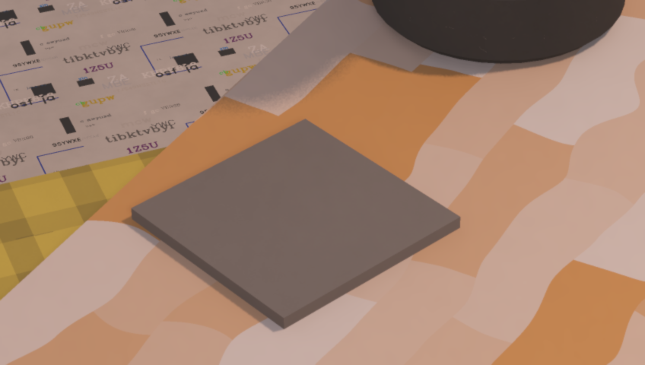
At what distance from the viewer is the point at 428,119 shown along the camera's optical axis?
2.752ft

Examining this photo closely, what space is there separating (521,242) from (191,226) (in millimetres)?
115

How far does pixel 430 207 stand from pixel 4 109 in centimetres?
157.6

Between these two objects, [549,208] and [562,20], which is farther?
[562,20]

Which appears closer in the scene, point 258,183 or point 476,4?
point 258,183

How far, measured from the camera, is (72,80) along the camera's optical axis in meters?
2.360

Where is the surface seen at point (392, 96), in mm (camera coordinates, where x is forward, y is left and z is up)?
(851, -27, 33)

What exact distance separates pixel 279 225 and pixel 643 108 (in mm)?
156

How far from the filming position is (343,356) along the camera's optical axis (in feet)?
2.395

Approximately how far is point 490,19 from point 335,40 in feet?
0.219

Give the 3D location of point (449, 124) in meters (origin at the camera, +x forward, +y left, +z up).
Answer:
(0.836, -0.048, 0.022)

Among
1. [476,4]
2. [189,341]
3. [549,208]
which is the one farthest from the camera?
[476,4]

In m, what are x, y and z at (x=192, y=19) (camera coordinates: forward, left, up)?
(2.455, 0.143, 0.179)

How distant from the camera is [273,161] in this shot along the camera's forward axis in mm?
809

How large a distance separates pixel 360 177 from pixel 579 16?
0.400 ft

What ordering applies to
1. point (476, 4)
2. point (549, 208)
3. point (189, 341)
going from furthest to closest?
point (476, 4) > point (549, 208) > point (189, 341)

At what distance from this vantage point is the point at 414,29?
87.1 cm

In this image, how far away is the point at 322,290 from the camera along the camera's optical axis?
2.459ft

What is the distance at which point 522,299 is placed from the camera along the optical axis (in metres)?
0.752

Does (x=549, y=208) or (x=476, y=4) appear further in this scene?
(x=476, y=4)

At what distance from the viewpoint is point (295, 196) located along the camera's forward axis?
2.599ft

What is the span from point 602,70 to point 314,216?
14.8cm

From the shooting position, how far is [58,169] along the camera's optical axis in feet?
7.317
